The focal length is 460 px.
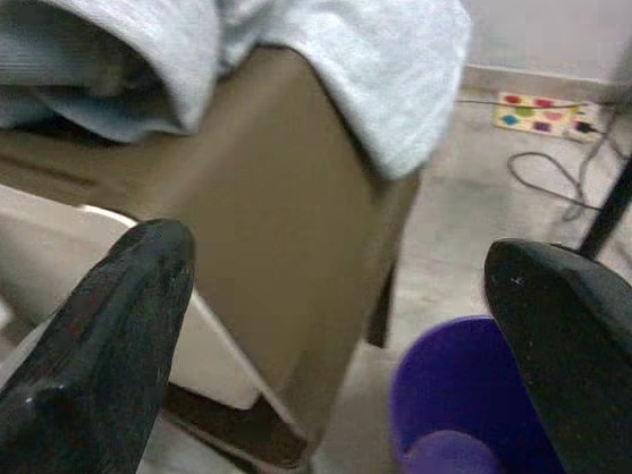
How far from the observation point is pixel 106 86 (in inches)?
7.02

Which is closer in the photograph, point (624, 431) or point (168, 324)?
point (624, 431)

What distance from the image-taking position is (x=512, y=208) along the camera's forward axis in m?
1.133

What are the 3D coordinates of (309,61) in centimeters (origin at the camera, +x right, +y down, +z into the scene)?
(-0.4, -9.6, 24.8)

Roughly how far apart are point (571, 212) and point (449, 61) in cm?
95.2

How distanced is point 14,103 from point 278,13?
0.418 ft

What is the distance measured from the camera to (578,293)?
0.239ft

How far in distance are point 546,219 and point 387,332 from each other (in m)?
0.532

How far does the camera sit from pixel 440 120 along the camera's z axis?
32.0cm

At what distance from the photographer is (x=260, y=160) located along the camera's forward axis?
21.4 cm

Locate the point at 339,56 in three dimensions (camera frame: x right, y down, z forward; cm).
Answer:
(1.4, -10.3, 25.9)

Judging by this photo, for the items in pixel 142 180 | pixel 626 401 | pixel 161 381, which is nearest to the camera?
pixel 626 401

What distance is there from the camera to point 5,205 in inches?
7.97

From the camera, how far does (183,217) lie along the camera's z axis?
18.0 centimetres

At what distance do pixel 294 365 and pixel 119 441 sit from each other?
0.205m

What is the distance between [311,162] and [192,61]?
0.095 m

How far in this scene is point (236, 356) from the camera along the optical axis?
229 millimetres

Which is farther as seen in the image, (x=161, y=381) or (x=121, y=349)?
(x=161, y=381)

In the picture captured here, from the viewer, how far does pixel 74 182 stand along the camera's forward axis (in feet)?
0.613

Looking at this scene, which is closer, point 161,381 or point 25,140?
point 161,381

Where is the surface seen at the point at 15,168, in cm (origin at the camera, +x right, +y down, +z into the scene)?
(-12.9, -2.9, 19.5)

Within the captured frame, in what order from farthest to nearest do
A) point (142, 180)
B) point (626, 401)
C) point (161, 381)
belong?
point (142, 180), point (161, 381), point (626, 401)

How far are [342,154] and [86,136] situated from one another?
0.140 metres
